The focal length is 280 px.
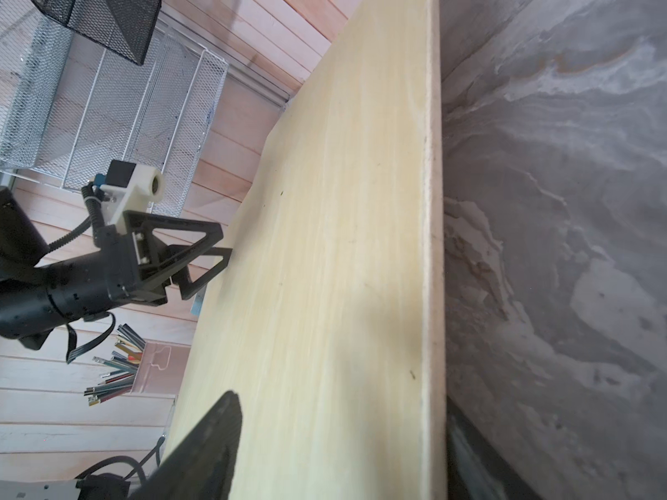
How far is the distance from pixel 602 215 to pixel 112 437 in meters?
1.00

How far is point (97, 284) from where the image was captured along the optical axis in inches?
9.87

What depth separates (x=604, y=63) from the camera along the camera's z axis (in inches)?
4.62

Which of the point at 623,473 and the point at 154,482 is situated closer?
the point at 154,482

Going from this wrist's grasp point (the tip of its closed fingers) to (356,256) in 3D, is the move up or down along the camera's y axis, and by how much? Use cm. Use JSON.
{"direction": "up", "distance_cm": 4.7}

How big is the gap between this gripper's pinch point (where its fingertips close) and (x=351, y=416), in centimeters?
1.9

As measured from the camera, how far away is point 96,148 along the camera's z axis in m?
0.55

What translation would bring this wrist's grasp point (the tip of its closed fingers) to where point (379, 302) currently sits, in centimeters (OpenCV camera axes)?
(1.8, -2.9, 1.9)

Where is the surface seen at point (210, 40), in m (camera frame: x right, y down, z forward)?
(-0.258, -0.410, 0.584)

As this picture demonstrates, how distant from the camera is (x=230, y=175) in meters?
0.70

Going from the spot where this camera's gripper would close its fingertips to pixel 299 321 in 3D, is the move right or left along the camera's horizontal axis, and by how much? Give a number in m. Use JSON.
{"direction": "left", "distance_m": 0.022}

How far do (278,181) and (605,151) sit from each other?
27.3 cm

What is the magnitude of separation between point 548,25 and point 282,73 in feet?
1.88

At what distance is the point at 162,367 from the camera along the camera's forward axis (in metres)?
0.57

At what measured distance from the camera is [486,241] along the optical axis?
5.60 inches

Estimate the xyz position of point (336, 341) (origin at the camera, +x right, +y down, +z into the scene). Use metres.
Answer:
(0.001, 0.040, 0.132)

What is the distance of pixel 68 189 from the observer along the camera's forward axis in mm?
549

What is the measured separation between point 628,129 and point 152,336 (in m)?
0.83

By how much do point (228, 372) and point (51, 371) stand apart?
642 millimetres

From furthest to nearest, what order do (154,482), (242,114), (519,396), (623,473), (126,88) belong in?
(242,114) > (126,88) > (519,396) > (623,473) > (154,482)

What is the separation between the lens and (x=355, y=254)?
14.1 cm

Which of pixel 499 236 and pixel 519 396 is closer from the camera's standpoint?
pixel 519 396

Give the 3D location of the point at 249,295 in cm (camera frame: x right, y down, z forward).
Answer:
(-8.2, 4.2, 27.6)

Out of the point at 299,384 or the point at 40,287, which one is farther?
the point at 40,287

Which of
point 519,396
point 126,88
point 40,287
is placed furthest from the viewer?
point 126,88

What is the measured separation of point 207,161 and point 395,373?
0.70m

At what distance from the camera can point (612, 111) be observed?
0.363 feet
